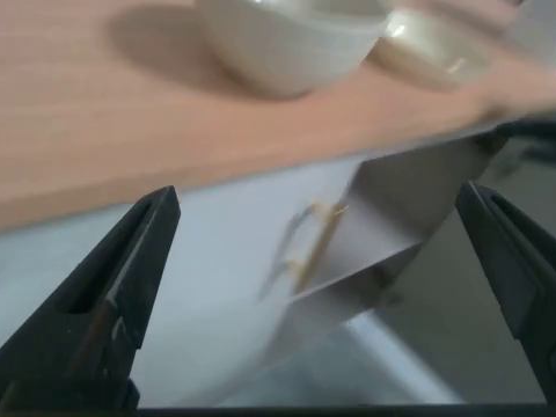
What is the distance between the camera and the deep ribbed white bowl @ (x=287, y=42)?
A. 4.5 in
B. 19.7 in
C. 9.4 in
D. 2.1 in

C.

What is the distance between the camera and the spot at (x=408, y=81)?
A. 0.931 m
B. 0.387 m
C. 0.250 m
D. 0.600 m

B.

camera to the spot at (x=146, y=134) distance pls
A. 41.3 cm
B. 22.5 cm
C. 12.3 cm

B.

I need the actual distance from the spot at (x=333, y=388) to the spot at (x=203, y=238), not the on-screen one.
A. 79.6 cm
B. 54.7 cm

A.

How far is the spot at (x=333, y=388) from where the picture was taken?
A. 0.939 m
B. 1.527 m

A.

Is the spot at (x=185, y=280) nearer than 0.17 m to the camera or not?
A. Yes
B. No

B.

